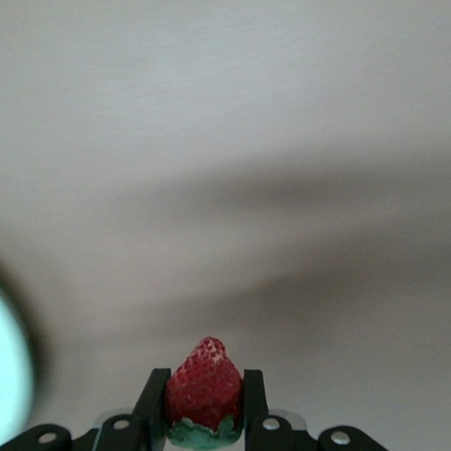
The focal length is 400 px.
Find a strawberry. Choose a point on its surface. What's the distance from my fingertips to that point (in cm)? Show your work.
Where the fingertips would meet: at (205, 392), depth ≈ 16.4 cm
Strawberry: at (203, 387), depth ≈ 13.7 cm
Ahead = object depth − fingertip depth = 13.7 − 16.4 = -2.7 cm
Right of the fingertips ≈ 0.1 cm
Down from the fingertips ≈ -1.2 cm
Total distance = √(ahead² + right² + down²) = √((-2.7)² + 0.1² + (-1.2)²) = 3.0 cm
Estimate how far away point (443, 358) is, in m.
0.269
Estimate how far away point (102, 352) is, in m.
0.282
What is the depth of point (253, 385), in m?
0.146
